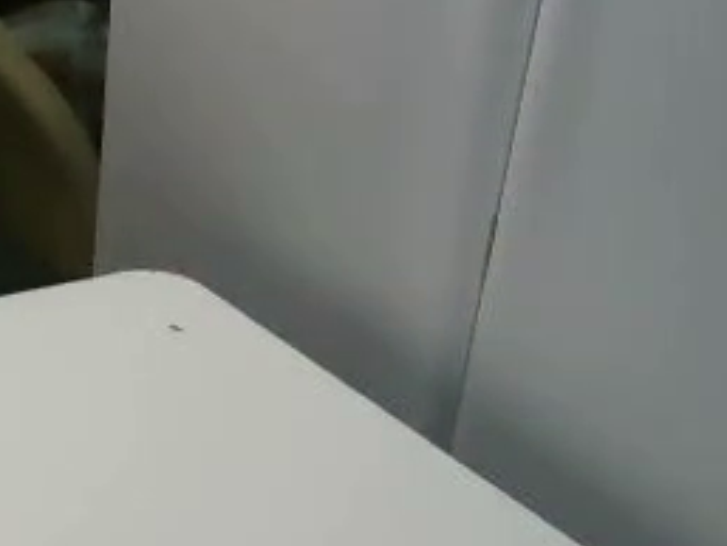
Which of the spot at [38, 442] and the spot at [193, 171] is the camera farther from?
The spot at [193, 171]

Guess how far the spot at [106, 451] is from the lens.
96.5 cm

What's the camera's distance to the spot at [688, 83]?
90.5 cm

